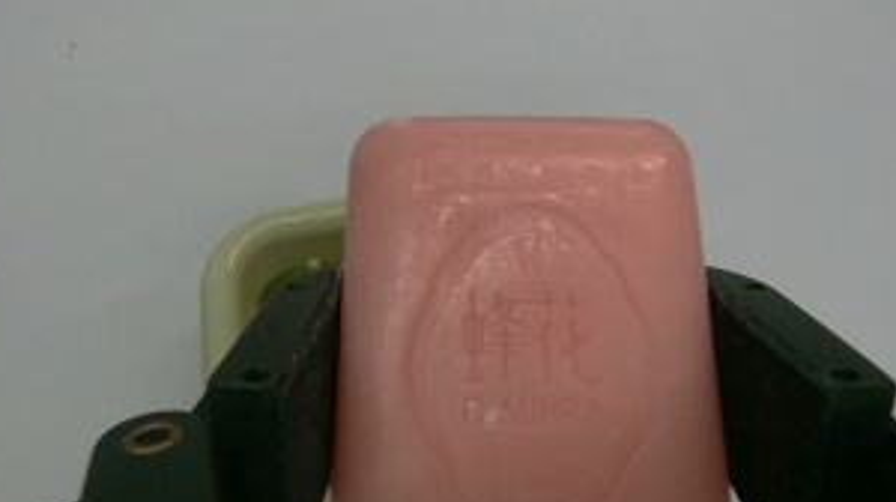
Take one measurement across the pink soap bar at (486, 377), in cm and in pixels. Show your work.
Physical span ~ 4.7 cm
Edges: (341, 377), (712, 377)
Apparent span = 712 - 341 = 371 px
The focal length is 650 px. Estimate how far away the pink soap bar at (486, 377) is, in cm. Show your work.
Depth = focal length * physical span / apparent span = 650 * 4.7 / 371 = 8.2 cm
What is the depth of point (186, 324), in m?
0.171
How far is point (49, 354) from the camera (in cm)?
16.5
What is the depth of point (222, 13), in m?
0.231
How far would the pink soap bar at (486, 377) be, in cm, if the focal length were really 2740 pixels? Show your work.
Depth = focal length * physical span / apparent span = 2740 * 4.7 / 371 = 34.7 cm
